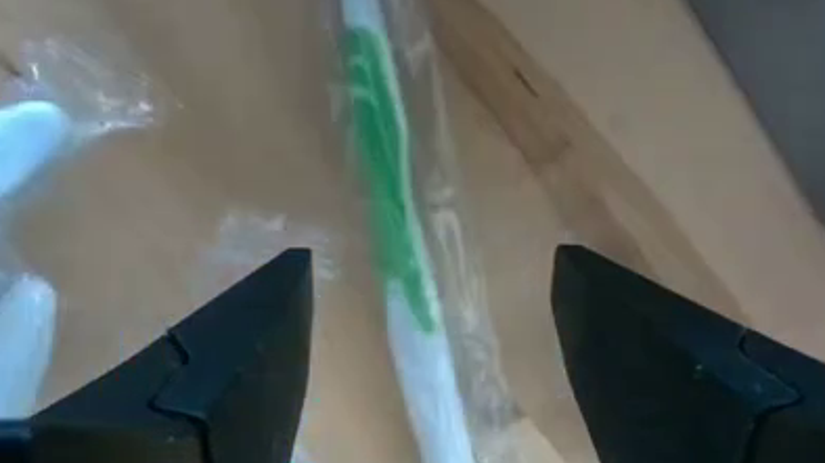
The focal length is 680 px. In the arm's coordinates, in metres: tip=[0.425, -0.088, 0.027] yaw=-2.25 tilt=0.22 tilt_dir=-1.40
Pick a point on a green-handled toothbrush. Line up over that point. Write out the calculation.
Green-handled toothbrush: pixel (421, 353)
Spot straight below the gripper: (414, 227)
Offset right in the image ≈ 0.001 m
Offset up in the image ≈ -0.027 m
Image right, in the arm's axes = (cos(yaw), sin(yaw)) = (cos(-2.25), sin(-2.25)) = (-0.628, -0.778)
Image up, in the arm's axes = (-sin(yaw), cos(yaw)) = (0.778, -0.628)
Move = offset right × image right + offset up × image up = 0.001 × (-0.628, -0.778) + (-0.027) × (0.778, -0.628) = (-0.022, 0.016) m
New position = tip + move = (0.425, -0.088) + (-0.022, 0.016) = (0.403, -0.072) m
Distance to move = √((-0.022)² + 0.016²) = 0.027 m
Lined up before the move (within 0.02 m)? 0.027 ≥ 0.02, so no
